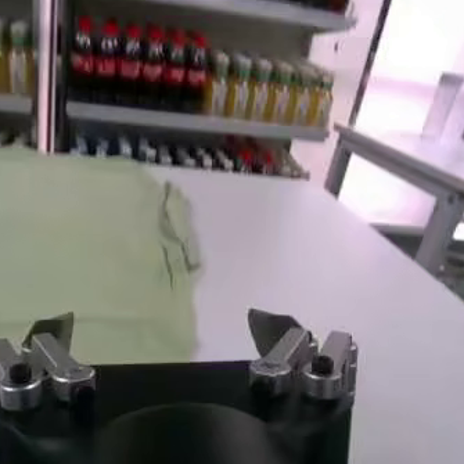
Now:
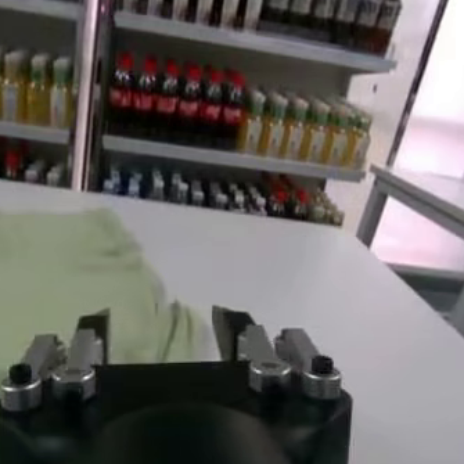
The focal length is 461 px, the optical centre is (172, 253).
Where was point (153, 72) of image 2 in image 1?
[114, 36]
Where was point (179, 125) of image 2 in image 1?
[144, 89]
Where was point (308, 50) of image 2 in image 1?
[269, 8]
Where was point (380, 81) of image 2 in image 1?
[340, 39]
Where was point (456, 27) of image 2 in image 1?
out of view
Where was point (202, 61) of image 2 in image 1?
[164, 23]
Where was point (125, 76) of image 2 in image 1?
[86, 41]
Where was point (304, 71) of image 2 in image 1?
[265, 31]
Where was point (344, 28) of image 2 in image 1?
out of view
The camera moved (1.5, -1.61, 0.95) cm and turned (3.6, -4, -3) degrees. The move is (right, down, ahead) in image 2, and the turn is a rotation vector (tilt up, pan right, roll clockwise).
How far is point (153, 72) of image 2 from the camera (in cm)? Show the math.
Same point in image 1: (114, 36)
Lens distortion: small
Corrected for the turn = (114, 36) rotated by (-3.6, 4, 3) degrees = (158, 70)
Shift in x = 158 - 153 = 5 px, too small to triangulate
Estimated depth ≈ 141.9 cm
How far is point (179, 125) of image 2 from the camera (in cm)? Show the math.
Same point in image 1: (144, 89)
Lens distortion: small
Corrected for the turn = (144, 89) rotated by (-3.6, 4, 3) degrees = (184, 121)
Shift in x = 184 - 179 = 5 px, too small to triangulate
Estimated depth ≈ 147.4 cm
